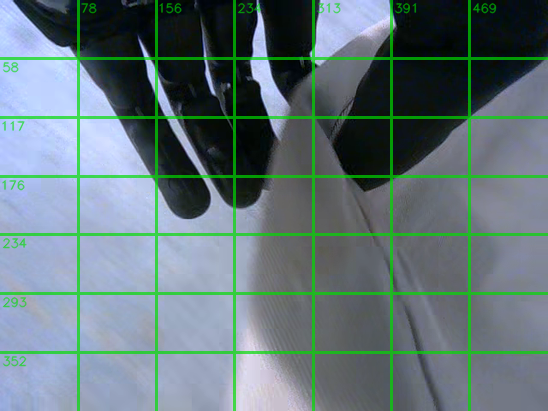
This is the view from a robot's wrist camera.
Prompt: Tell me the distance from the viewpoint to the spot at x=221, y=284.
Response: About 54.0cm from the camera.

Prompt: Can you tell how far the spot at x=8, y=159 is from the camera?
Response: The camera is 61.0cm from the spot at x=8, y=159.

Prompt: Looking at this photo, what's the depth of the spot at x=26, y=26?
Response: Estimated at 71.8cm.

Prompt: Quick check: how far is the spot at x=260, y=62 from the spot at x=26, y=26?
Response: Around 51.2cm.

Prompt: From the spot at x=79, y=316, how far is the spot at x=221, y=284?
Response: It comes to 22.4cm.

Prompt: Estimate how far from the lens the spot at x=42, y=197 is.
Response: About 58.6cm.

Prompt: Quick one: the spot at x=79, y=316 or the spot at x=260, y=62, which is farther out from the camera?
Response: The spot at x=260, y=62 lies farther out.

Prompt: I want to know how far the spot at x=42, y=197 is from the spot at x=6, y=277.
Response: I get 14.2cm.

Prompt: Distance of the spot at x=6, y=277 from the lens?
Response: The depth is 53.8cm.

